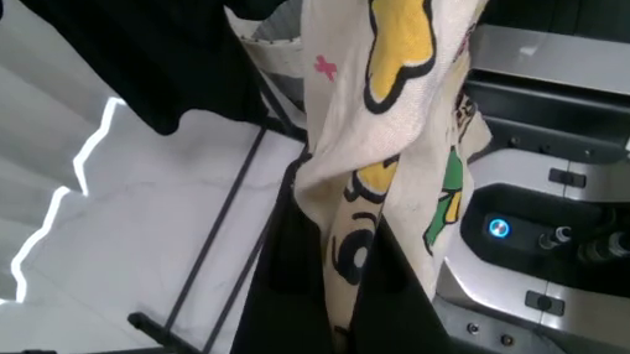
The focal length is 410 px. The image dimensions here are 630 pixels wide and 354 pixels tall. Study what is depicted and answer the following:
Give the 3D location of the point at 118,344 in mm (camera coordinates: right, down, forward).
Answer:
(-604, 516, 1187)

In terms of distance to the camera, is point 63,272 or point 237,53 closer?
point 237,53

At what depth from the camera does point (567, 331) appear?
31.0cm

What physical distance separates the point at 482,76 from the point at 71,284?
55.91 inches

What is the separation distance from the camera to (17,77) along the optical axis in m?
1.153

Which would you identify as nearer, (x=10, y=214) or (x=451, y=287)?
(x=451, y=287)

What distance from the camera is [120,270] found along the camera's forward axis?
128.1 cm

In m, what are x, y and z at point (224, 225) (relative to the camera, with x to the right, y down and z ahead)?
(-0.283, 0.153, 1.246)

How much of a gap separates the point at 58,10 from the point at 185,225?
82.8cm

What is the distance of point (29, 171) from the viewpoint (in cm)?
126.8

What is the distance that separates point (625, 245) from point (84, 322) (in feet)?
4.648

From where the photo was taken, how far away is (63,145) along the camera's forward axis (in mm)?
1381

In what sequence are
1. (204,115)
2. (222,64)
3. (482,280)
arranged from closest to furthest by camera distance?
1. (482,280)
2. (222,64)
3. (204,115)

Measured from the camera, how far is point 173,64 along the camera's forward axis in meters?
0.717

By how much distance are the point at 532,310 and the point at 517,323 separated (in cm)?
1.6

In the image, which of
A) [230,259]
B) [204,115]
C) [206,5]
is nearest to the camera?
[206,5]

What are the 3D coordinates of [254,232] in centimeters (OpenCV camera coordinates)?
(-18.5, 16.8, 121.8)

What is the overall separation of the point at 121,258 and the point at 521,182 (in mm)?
1277

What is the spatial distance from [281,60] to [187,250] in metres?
0.692

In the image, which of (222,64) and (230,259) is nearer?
(222,64)

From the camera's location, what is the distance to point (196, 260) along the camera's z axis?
1232 millimetres

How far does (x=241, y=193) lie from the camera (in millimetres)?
1275

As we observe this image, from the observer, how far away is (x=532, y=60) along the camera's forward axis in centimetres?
38.2
